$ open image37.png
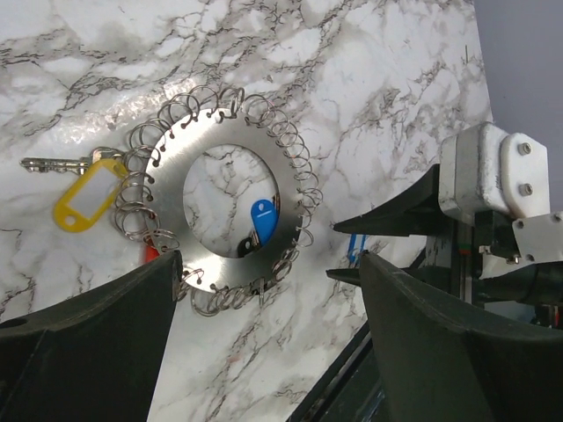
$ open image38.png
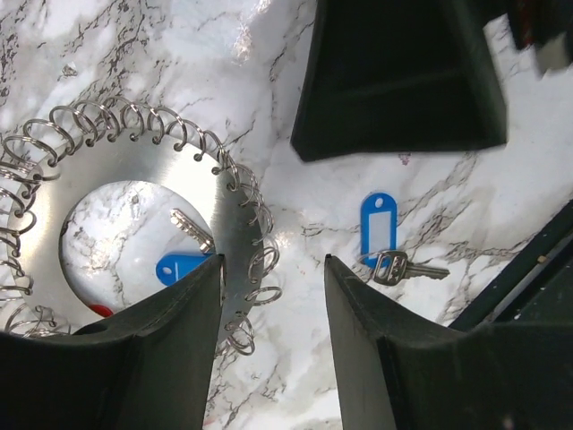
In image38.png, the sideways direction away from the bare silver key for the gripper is left.
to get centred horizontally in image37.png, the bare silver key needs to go right.
